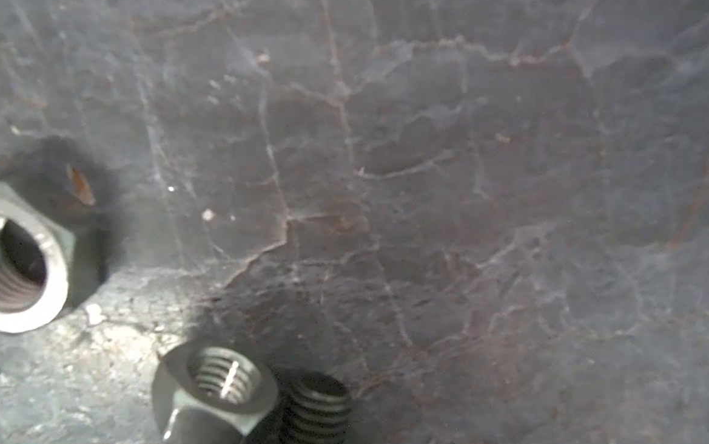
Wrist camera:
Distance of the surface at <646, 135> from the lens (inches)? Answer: about 3 inches
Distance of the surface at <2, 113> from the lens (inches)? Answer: about 3 inches
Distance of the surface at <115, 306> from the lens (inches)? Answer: about 3 inches
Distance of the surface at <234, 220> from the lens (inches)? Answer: about 3 inches
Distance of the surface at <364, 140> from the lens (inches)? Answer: about 3 inches
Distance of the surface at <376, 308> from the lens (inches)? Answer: about 3 inches
